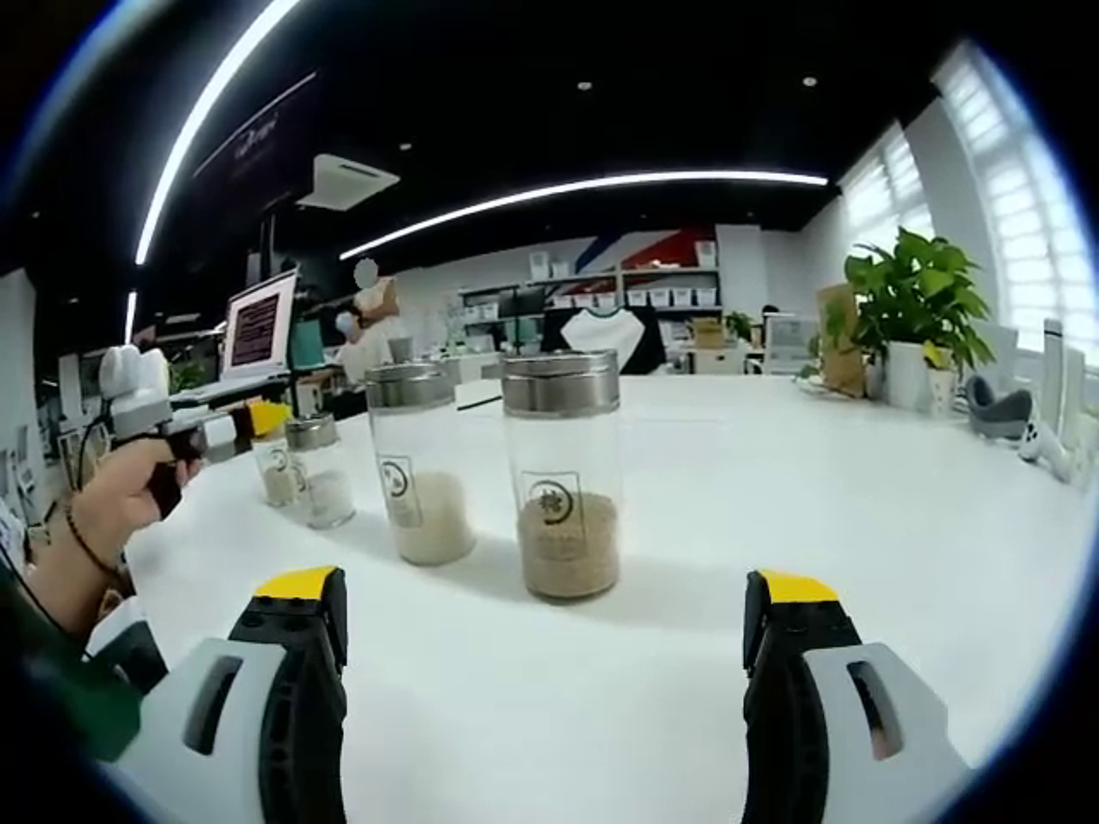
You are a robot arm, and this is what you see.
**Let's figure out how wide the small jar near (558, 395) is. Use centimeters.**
4.9 cm.

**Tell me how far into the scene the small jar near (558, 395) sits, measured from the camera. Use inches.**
5.6 in.

